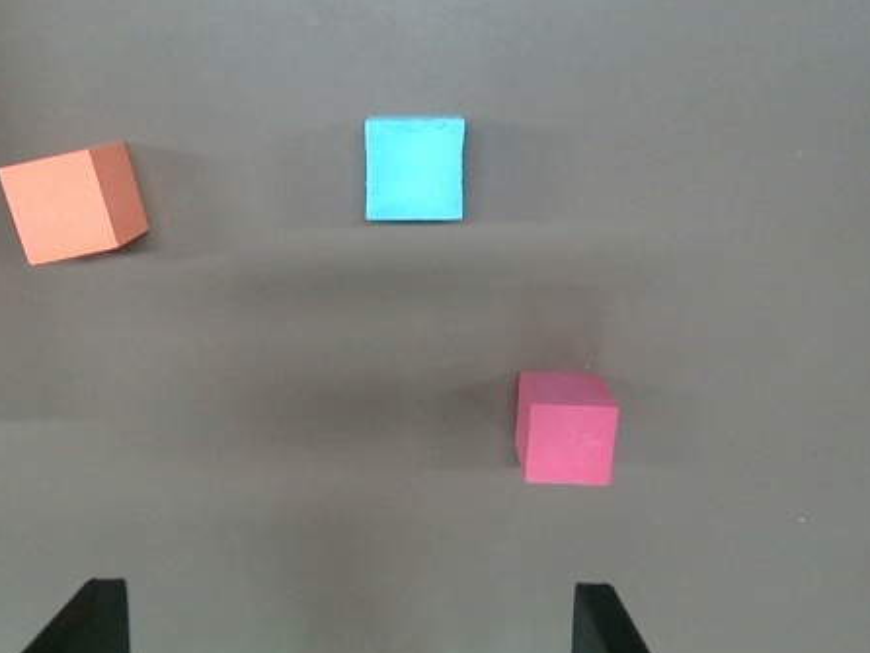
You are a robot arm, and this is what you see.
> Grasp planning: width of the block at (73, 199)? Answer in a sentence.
The physical width of the block at (73, 199) comes out to 0.077 m.
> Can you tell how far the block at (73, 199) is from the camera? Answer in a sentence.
In this image, the depth of the block at (73, 199) is roughly 0.460 m.
